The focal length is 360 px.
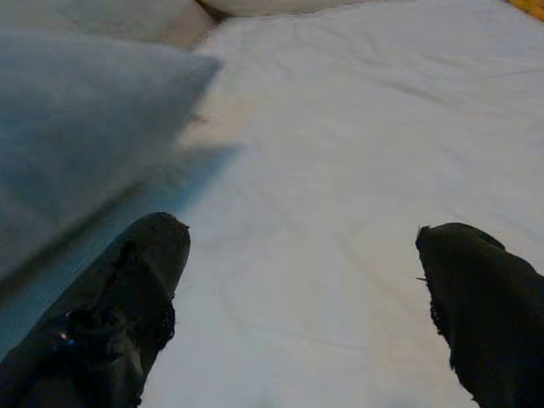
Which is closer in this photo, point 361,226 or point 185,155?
point 361,226

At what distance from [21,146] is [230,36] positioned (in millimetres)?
756

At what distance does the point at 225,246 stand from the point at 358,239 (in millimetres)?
122

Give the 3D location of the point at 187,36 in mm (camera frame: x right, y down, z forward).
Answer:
(-202, -400, 854)

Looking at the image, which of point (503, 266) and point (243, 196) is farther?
point (243, 196)

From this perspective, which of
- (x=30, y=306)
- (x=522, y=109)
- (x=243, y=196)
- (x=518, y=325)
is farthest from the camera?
(x=522, y=109)

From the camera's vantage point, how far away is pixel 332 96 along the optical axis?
0.551m

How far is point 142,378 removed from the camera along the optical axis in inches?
2.84

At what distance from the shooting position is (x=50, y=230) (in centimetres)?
24.3

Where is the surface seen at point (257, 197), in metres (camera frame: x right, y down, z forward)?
(-0.015, -0.006, 0.387)

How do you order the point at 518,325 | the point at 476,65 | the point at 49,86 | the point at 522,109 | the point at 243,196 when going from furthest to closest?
1. the point at 476,65
2. the point at 522,109
3. the point at 243,196
4. the point at 49,86
5. the point at 518,325

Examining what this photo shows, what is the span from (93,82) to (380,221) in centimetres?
26.6

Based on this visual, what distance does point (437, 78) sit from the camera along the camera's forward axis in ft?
1.792

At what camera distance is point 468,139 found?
16.43 inches

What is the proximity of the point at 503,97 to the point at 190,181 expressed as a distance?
1.399 ft

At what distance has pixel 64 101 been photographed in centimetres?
24.1

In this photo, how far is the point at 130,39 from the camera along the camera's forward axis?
0.682 m

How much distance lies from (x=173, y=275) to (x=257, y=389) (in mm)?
182

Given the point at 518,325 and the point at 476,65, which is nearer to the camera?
the point at 518,325

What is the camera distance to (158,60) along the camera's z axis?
0.309m

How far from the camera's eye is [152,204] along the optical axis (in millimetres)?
402

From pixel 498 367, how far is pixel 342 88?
0.548m

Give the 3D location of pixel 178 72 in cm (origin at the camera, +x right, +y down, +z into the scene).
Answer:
(-8.3, -11.6, 31.7)
